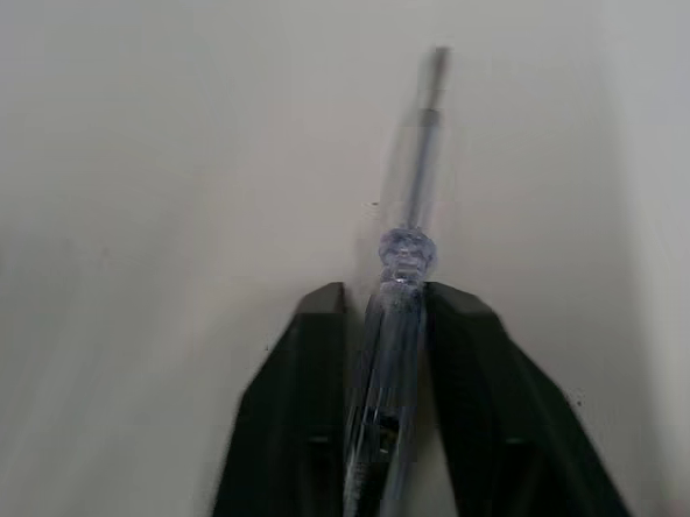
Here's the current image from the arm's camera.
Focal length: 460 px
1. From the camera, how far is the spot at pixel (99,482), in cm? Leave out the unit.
8.8
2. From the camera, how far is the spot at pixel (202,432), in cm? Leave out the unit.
9.0
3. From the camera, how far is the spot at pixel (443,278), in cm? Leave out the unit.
9.9
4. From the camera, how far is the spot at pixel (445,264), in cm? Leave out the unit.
10.1
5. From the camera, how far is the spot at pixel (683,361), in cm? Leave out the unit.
8.9
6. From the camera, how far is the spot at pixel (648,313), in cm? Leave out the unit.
9.4
